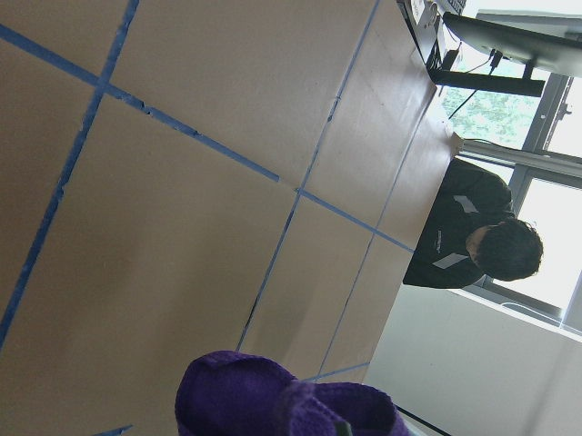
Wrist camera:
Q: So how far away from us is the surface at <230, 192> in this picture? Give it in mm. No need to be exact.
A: about 584mm
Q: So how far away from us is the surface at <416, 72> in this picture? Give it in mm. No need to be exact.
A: about 968mm
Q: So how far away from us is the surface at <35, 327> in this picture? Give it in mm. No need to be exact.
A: about 417mm
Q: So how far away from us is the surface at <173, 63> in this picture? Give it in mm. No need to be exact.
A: about 447mm
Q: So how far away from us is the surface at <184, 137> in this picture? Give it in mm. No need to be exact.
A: about 491mm
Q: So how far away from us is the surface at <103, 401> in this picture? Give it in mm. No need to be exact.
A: about 518mm
